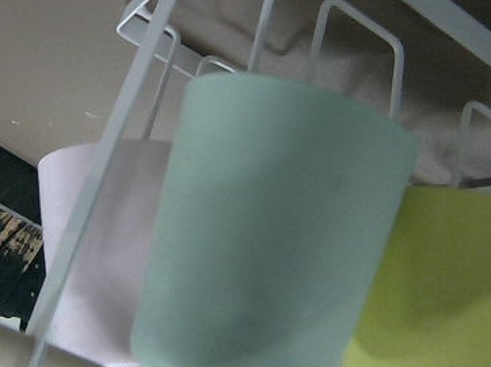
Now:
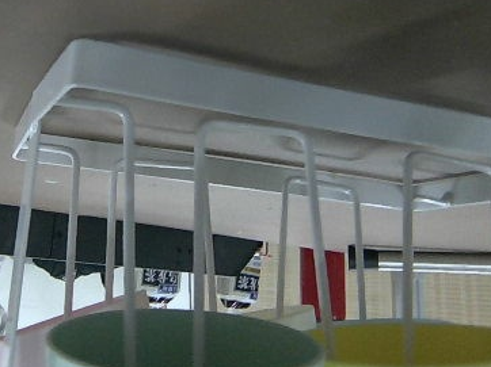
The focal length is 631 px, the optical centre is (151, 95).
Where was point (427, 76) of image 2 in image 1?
out of view
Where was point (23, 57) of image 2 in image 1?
out of view
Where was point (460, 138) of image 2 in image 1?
out of view
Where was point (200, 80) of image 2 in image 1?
out of view
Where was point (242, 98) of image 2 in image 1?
out of view
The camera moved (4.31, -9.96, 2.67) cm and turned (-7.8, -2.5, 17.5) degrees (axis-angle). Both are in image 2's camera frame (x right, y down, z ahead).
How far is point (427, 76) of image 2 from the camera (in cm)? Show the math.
In image 1: out of view, so can't triangulate
Depth ≈ 18.6 cm
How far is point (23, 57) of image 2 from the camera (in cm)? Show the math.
In image 1: out of view, so can't triangulate
Depth ≈ 19.8 cm
